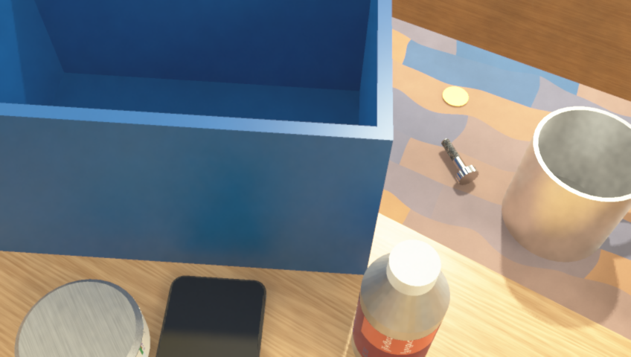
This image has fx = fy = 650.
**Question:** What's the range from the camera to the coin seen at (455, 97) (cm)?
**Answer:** 61.8 cm.

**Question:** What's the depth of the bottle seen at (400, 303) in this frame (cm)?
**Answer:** 38.3 cm.

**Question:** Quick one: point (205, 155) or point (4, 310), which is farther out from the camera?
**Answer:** Point (4, 310).

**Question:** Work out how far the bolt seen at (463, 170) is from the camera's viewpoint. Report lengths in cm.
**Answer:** 54.9 cm.

